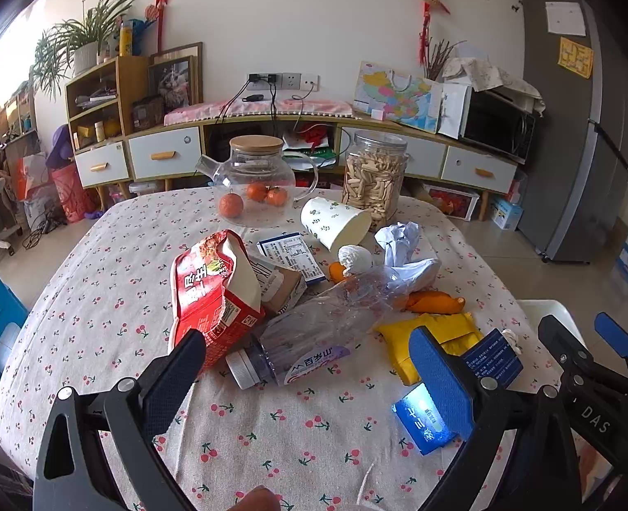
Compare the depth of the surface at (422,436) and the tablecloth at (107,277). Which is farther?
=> The tablecloth at (107,277)
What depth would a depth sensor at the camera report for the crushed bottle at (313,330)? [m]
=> Approximately 0.196 metres
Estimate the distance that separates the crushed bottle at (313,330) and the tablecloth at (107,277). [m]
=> Approximately 0.313 metres
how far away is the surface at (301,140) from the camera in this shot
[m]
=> Approximately 0.989 metres
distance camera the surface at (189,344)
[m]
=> Approximately 0.089 metres
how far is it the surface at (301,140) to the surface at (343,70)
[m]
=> Approximately 0.446 metres
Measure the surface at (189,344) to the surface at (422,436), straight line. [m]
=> Approximately 0.183 metres
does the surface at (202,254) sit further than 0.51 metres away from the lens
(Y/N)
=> N
